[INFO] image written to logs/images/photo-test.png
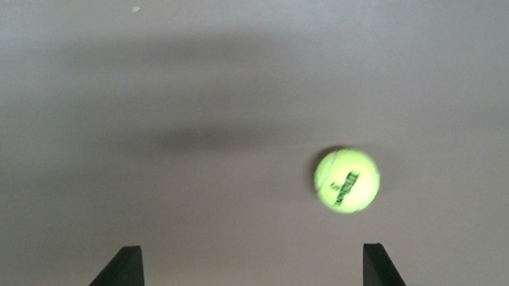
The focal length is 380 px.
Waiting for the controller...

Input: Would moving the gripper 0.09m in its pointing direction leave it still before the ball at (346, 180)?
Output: yep
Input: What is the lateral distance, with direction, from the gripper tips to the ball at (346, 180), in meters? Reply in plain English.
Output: It comes to 0.083m to the right.
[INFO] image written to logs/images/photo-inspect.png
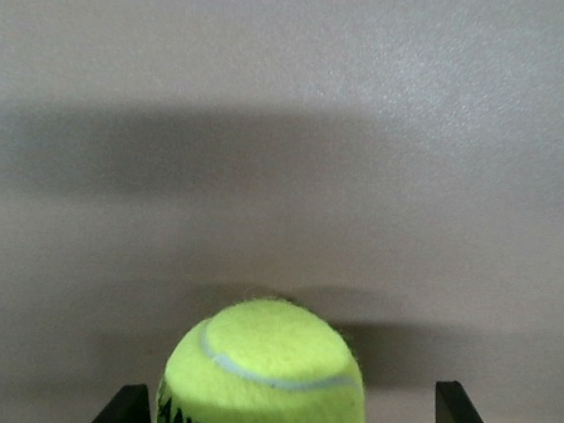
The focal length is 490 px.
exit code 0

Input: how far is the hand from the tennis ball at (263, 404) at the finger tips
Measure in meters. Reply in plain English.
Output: 0.035m from the fingertips.
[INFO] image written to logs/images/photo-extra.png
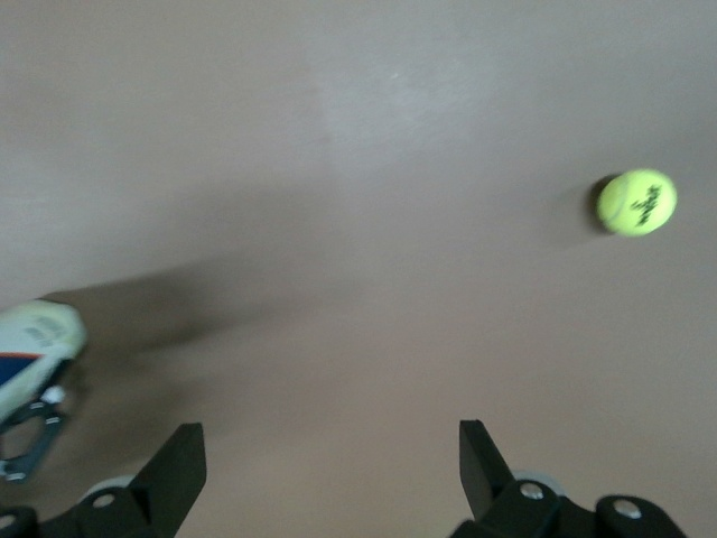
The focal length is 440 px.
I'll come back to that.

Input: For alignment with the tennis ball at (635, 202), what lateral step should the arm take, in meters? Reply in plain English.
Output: 0.291m to the right, more or less.
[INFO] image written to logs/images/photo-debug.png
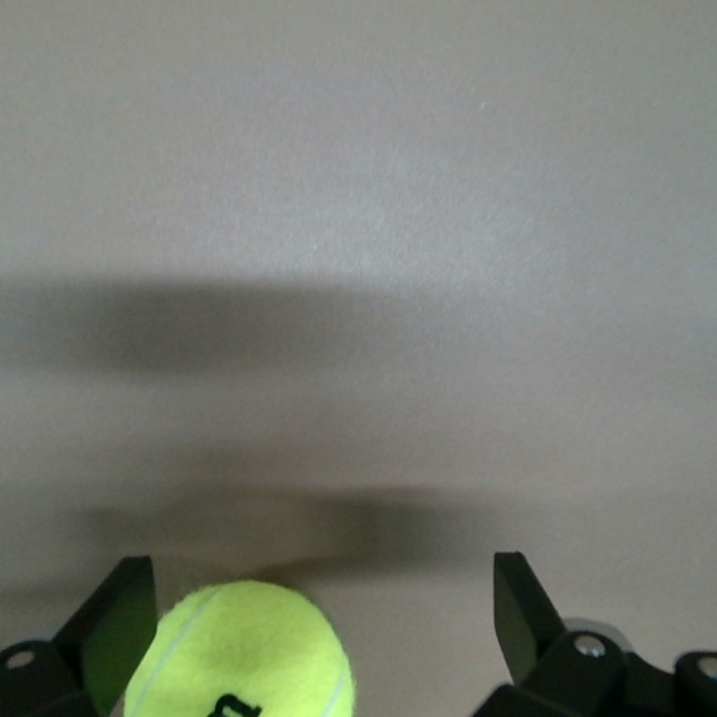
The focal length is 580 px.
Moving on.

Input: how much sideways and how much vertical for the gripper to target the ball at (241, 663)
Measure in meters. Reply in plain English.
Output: Move 0.022m to the left and 0.019m down to align with the ball at (241, 663).
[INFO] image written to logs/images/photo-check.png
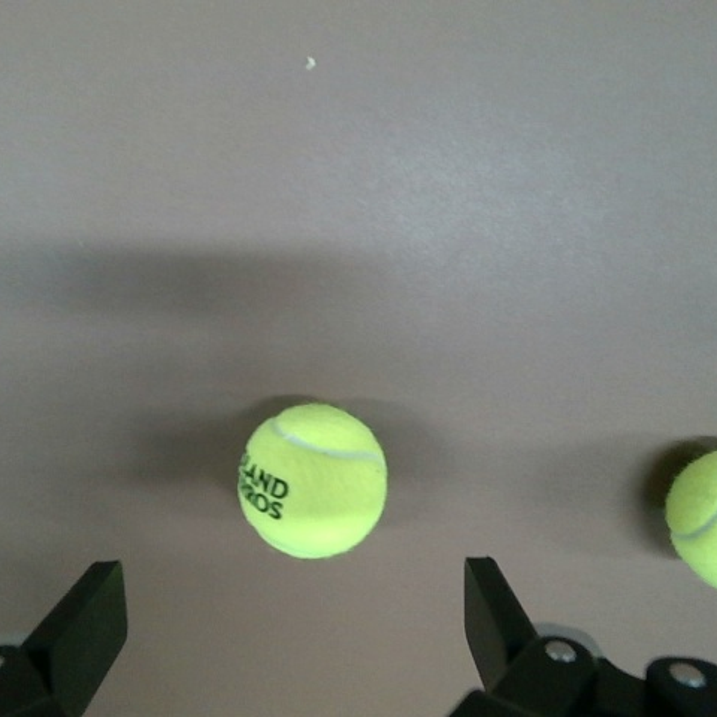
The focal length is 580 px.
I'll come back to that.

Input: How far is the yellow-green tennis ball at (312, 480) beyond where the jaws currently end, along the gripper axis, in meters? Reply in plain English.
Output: It's 0.071m.
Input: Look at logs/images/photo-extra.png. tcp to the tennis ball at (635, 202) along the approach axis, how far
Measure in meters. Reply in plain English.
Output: Close to 0.280m.
